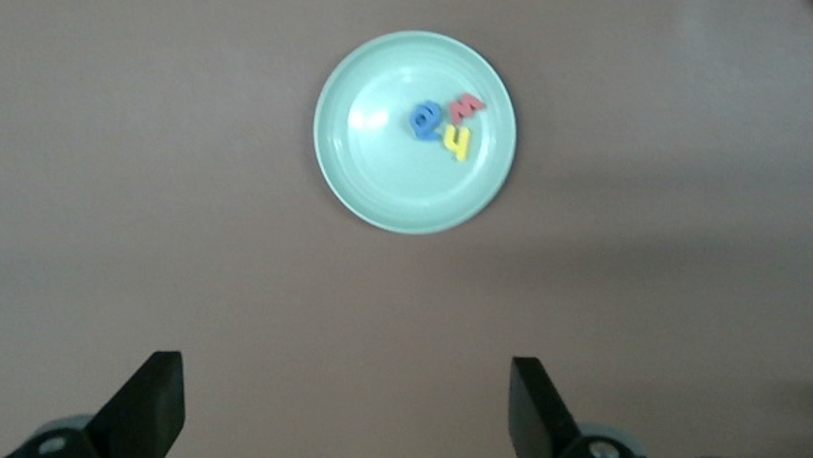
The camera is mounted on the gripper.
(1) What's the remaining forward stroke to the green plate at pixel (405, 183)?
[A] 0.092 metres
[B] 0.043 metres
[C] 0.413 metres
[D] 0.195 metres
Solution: [C] 0.413 metres
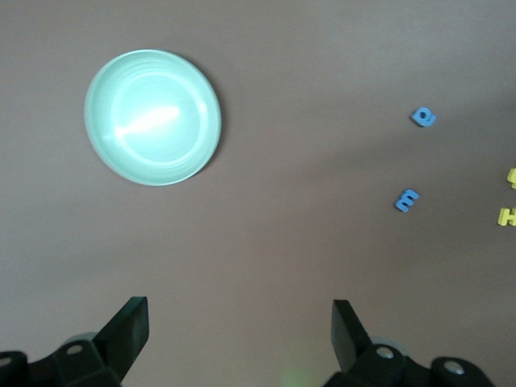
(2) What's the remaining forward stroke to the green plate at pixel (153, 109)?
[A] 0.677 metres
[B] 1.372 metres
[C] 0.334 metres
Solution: [C] 0.334 metres
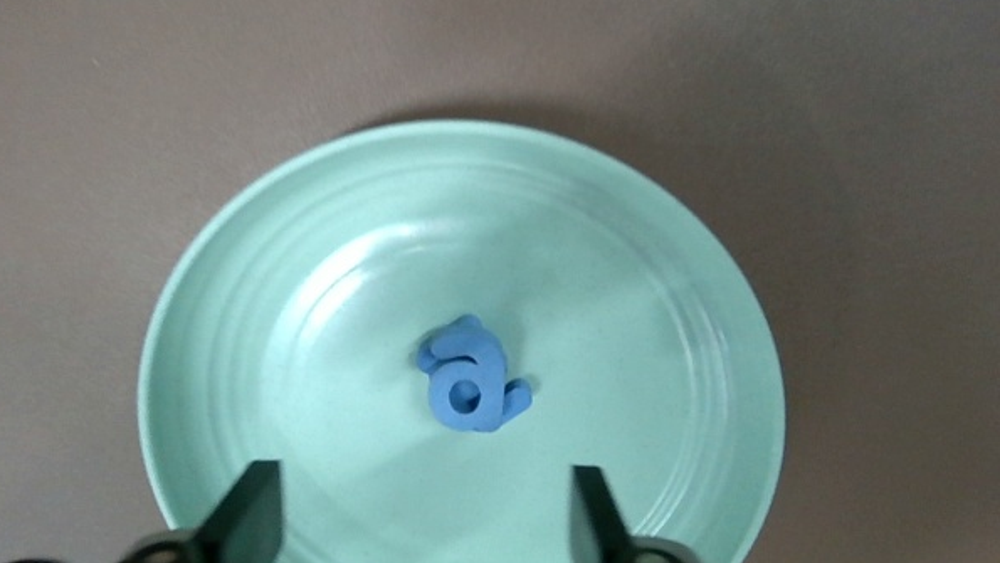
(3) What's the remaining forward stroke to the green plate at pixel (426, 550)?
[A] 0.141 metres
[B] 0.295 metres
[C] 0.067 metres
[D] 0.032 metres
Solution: [C] 0.067 metres
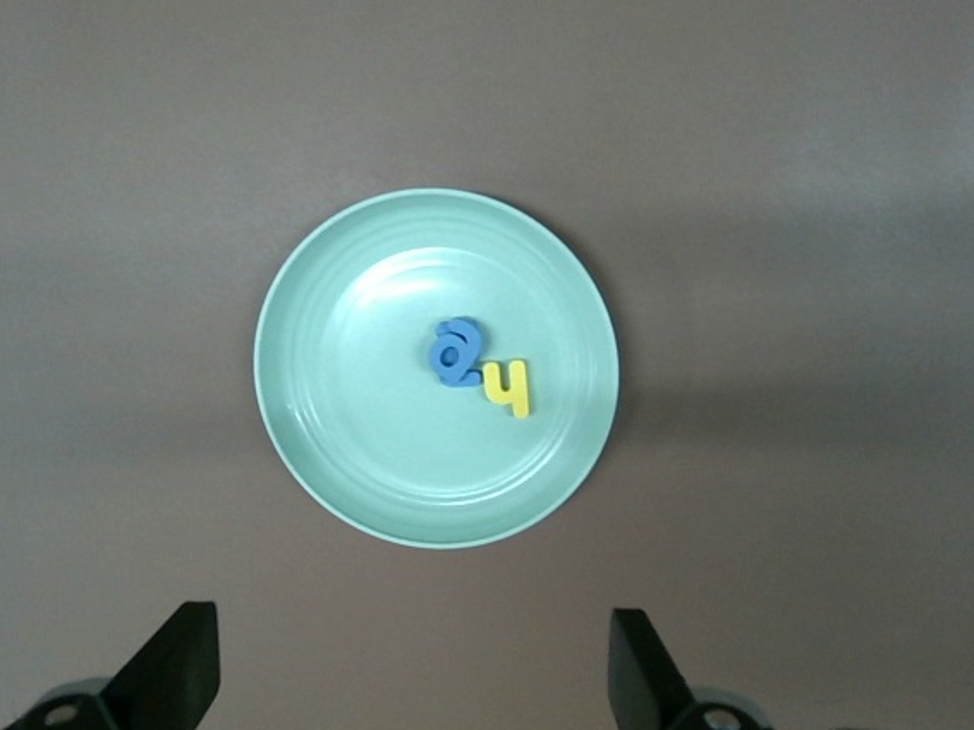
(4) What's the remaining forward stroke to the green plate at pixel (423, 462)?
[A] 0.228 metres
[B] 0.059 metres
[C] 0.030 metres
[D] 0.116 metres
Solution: [A] 0.228 metres
